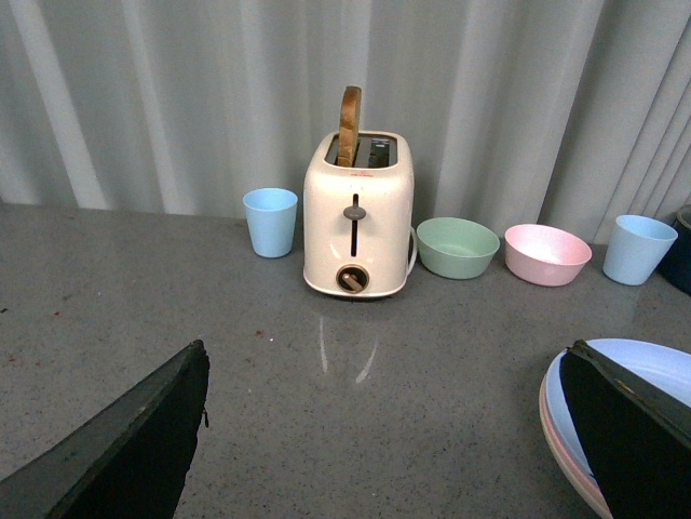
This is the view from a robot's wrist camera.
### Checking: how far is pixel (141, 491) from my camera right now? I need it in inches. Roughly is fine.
Approximately 3 inches.

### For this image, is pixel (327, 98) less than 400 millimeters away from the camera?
No.

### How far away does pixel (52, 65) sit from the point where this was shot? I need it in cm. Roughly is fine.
Approximately 63 centimeters.

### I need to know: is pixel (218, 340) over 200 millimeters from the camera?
Yes.

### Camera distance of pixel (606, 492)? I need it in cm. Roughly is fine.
Approximately 9 centimeters.

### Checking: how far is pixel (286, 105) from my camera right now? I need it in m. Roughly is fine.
Approximately 0.66 meters.

